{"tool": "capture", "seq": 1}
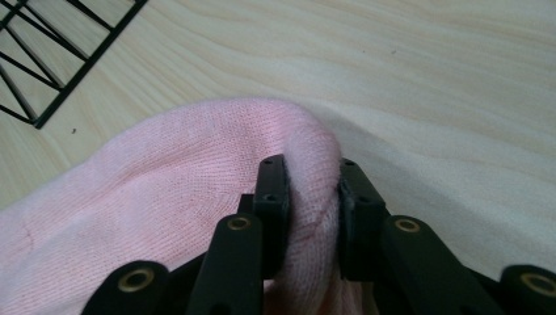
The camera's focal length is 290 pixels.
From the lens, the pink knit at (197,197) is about 113 mm away.
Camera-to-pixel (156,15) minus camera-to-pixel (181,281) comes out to 158 mm.
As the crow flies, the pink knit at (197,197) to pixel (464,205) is 101 mm.
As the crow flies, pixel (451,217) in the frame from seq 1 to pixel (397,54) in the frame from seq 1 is 78 mm.
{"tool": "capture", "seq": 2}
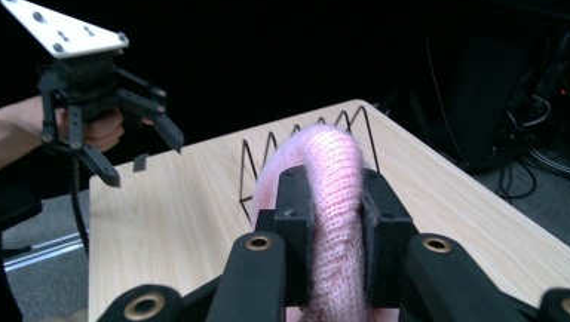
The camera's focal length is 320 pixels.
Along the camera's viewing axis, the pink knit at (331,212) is 86 mm out.
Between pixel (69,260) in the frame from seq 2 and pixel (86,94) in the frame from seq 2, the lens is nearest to pixel (86,94) in the frame from seq 2.
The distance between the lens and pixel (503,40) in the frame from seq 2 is 1209 mm.
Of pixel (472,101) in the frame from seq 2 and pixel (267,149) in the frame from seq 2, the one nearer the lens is pixel (267,149) in the frame from seq 2.
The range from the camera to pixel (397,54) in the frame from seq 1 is 136 mm.
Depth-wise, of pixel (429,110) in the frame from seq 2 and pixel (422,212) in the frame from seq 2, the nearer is pixel (422,212) in the frame from seq 2.
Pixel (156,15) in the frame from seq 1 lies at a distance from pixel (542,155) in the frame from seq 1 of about 248 mm.
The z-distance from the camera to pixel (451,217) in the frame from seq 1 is 105 mm.
